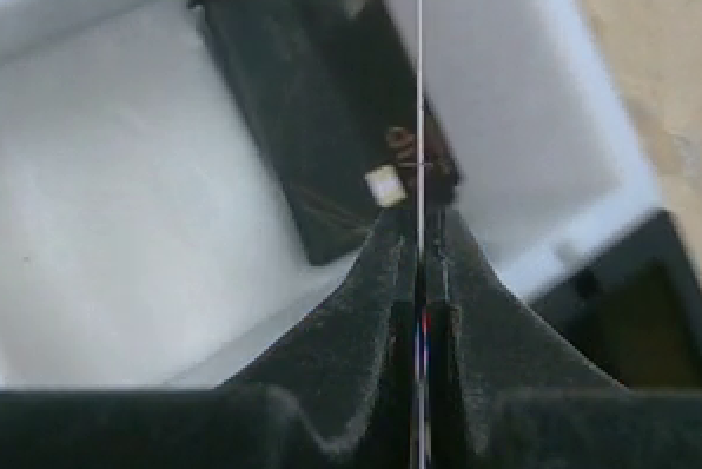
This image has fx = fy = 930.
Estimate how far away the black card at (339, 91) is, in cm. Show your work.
Real size: about 5.6 cm
Endpoints: (250, 132), (408, 60)
Size in pixels = sqrt((408 - 250)^2 + (132 - 60)^2) = 174 px
Distance = focal length * real size / size in pixels = 930 * 5.6 / 174 = 29.9 cm
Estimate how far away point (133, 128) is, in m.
0.258
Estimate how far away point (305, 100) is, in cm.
27.8
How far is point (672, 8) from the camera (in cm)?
36.1
